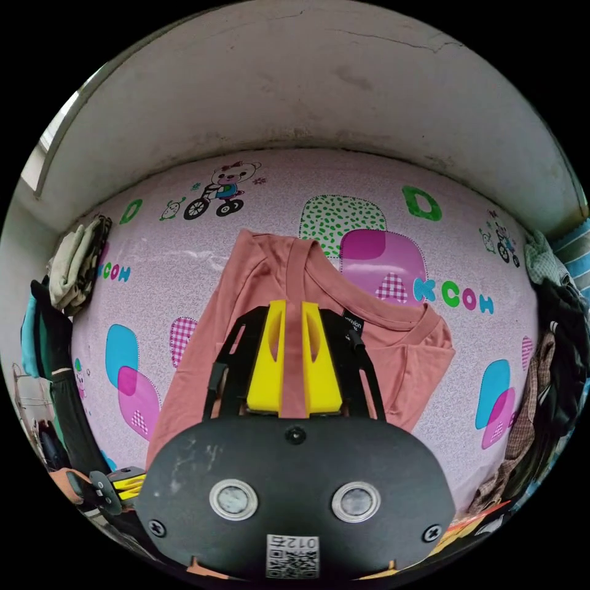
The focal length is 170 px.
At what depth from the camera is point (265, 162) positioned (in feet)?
1.03

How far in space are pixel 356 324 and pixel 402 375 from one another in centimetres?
9.0

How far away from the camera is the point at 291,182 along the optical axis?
0.950 feet

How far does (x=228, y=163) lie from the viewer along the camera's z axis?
1.075 ft

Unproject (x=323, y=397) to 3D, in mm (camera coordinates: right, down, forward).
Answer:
(11, 38, 60)

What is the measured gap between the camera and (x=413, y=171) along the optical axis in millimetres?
290

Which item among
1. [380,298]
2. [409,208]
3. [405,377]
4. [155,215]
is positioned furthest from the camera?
[155,215]

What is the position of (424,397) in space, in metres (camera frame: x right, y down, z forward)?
(0.173, 0.130, 0.166)

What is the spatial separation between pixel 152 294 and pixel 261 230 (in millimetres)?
231

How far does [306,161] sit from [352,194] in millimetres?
142

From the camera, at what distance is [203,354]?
209 millimetres

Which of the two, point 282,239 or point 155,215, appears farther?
point 155,215

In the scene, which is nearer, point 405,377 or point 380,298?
point 405,377

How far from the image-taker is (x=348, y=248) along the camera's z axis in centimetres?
24.2

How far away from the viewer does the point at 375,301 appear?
0.700 ft

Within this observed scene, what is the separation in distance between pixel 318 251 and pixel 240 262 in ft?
0.36

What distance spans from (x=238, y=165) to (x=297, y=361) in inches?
17.10

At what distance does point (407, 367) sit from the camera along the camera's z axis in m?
0.18

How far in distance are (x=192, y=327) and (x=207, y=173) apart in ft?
1.22

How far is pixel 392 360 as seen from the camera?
0.612 feet

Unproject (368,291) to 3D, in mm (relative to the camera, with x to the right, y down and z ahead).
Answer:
(102, -12, 224)

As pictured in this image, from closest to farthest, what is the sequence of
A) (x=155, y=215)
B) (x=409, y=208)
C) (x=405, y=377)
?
(x=405, y=377), (x=409, y=208), (x=155, y=215)

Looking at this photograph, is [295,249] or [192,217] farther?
[192,217]
